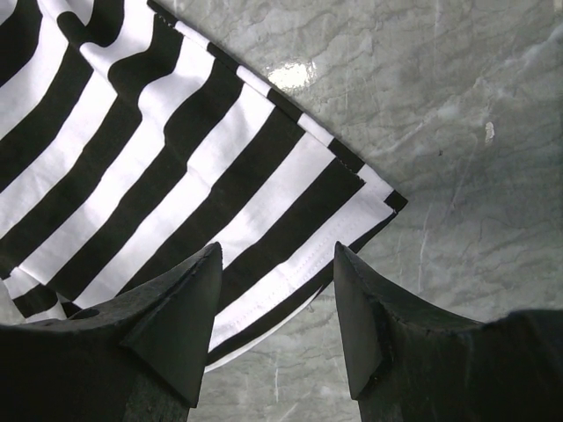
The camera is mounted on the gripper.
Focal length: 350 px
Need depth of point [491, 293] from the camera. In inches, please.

Looks like 6.8 in.

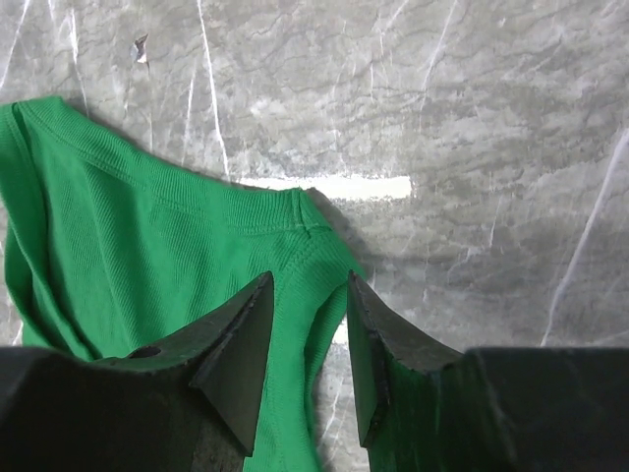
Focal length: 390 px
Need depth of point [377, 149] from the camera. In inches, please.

Looks like 6.9 in.

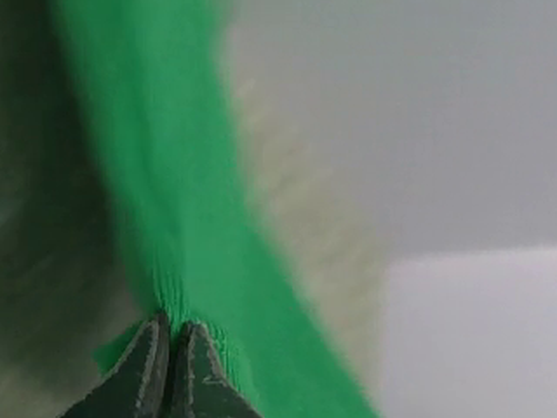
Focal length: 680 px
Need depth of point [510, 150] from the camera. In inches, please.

Looks like 30.6 in.

